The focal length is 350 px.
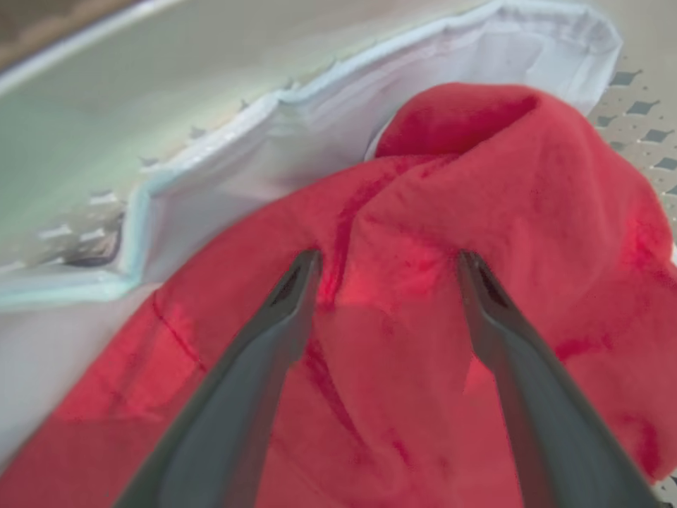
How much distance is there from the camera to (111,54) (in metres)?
0.075

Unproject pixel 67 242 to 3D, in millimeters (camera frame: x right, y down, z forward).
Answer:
(-69, -3, 94)

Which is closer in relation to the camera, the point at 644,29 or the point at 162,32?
the point at 162,32

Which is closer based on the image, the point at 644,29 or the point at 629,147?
the point at 644,29

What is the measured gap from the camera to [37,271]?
0.091m

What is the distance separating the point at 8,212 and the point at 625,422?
0.188 metres

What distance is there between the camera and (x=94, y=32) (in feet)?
0.231

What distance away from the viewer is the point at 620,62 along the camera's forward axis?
4.44 inches

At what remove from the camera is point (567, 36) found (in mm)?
112

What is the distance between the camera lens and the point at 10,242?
87mm

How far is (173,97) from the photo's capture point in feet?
0.289

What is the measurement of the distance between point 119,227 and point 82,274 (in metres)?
0.015

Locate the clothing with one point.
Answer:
(527, 184)

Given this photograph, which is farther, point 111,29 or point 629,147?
point 629,147

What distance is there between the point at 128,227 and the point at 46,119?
1.22 inches

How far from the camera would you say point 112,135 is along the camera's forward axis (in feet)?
0.283

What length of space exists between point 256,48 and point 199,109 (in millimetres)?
21

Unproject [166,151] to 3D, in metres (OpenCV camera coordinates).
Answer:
(-0.044, -0.027, 0.095)
